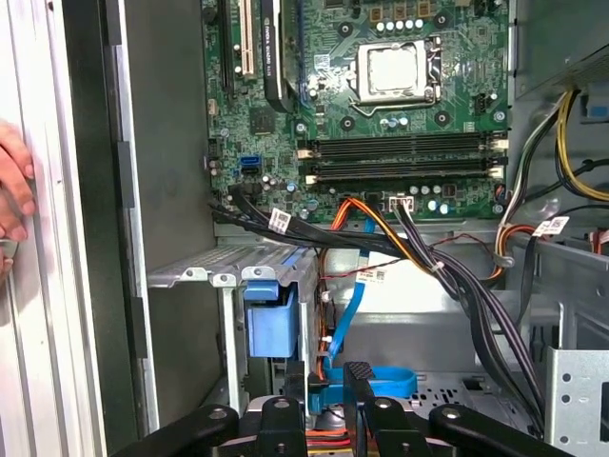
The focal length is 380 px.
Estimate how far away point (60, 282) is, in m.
0.388
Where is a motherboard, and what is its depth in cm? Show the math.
Location: (373, 100)
Endpoints: (207, 111), (507, 111)
Size in the image = 507 - 207 = 300 px
Real size ≈ 24.5 cm
Distance = focal length * real size / size in the image = 380 * 24.5 / 300 = 31.0 cm
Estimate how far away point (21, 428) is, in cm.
41.1
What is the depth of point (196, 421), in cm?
10.2
